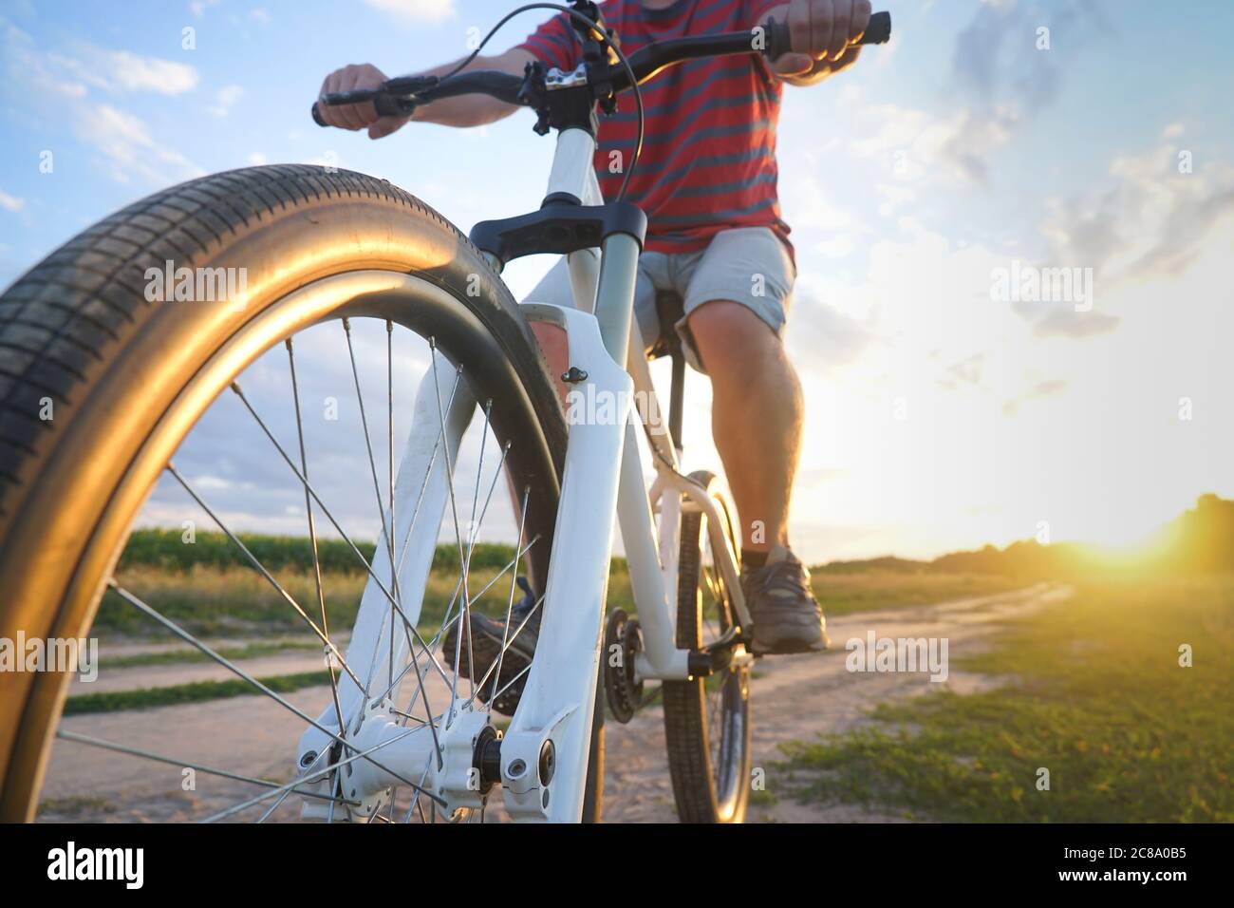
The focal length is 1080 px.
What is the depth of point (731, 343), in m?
1.303
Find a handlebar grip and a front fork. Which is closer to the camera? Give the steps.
Handlebar grip: at (785, 38), depth ≈ 100.0 cm
Front fork: at (563, 624), depth ≈ 83.3 cm
Depths: 83.3 < 100.0
Answer: front fork
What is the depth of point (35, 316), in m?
0.556
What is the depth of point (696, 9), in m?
1.411
